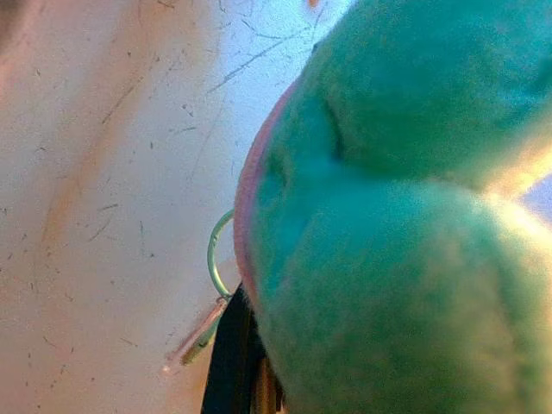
viewer distance to the point at x=262, y=379 (mm): 66
Euclidean distance the point at x=80, y=322 to the point at x=210, y=38 (mm): 152
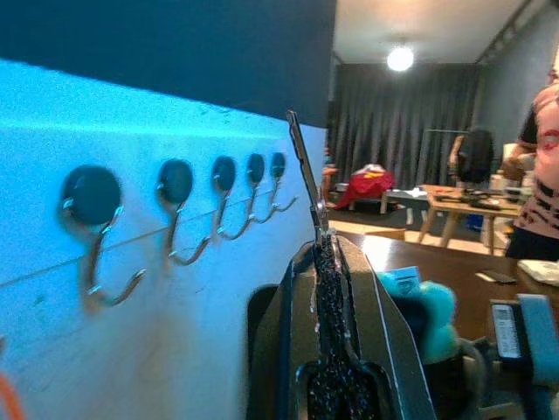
viewer distance to the point at x=50, y=130 (mm): 98
Euclidean distance the point at x=181, y=192 to the point at x=110, y=79 (mm): 51
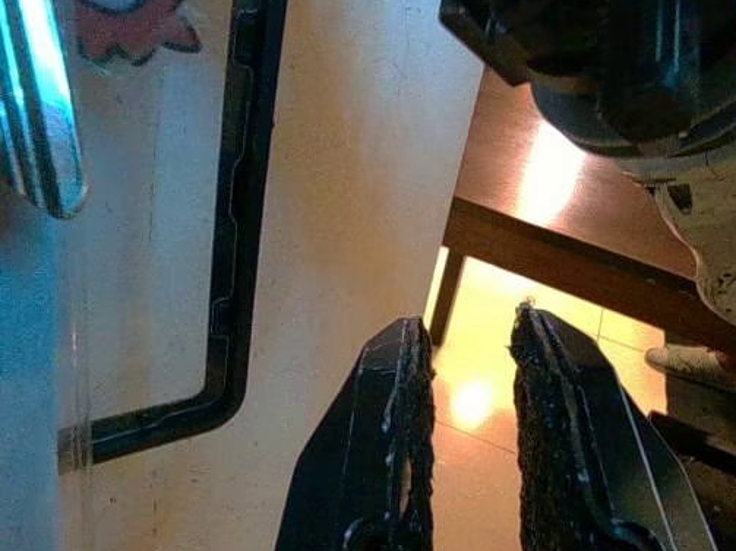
viewer distance to the point at x=593, y=272 (mm): 561
Euclidean distance the point at x=250, y=94 to the point at x=151, y=82 (mm): 25
